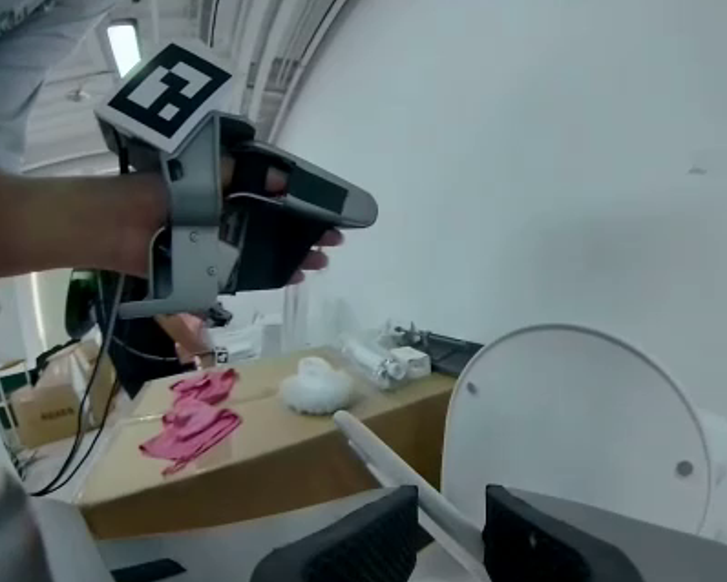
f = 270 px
Depth-wise, which is further back, the spot at (291, 132) or the spot at (488, 177)?
the spot at (291, 132)
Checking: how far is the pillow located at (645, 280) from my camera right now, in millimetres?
This image doesn't seem to have a pillow in it.
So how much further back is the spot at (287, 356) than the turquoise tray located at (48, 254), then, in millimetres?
I don't see a turquoise tray.
lid visible? Answer yes or no.
yes
